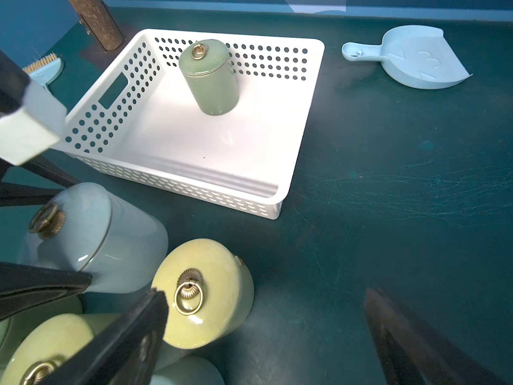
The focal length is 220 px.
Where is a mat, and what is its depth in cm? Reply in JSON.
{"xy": [421, 167], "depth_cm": 31.3}
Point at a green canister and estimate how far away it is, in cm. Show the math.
Position in the image: (211, 79)
Opposite edges: (187, 84), (233, 70)
Size in pixels = √((233 - 187)² + (84 - 70)²) = 48 px
Actual size ≈ 7.5 cm
Depth = focal length × actual size / size in pixels = 220 × 7.5 / 48 = 34.4 cm
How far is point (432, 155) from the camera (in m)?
0.320
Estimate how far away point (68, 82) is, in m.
0.501
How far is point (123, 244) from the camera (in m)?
0.193
